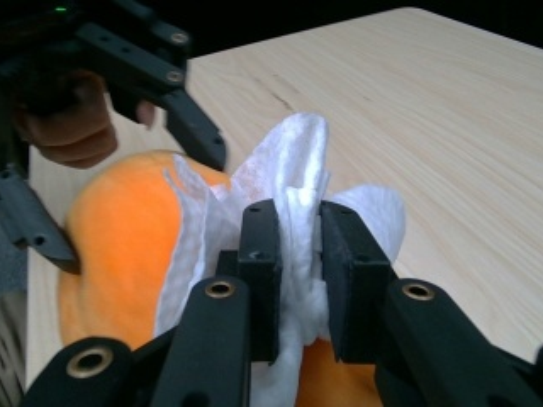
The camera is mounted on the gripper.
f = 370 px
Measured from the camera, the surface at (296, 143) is 0.13 m away.
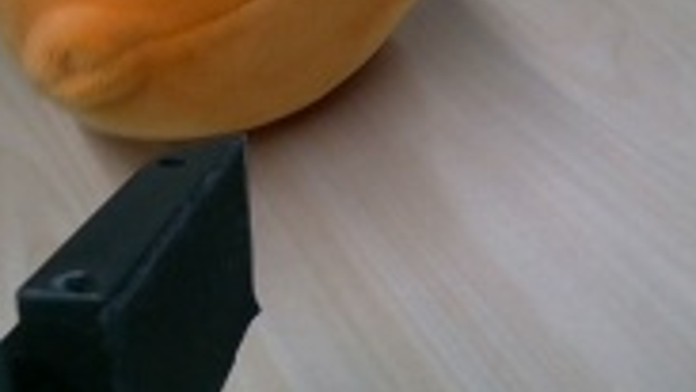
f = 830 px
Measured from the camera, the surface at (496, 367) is 0.19 m away.
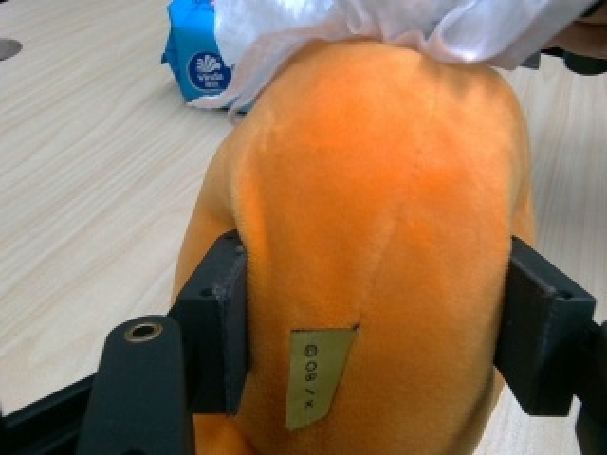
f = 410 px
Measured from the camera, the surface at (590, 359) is 0.07 m away.
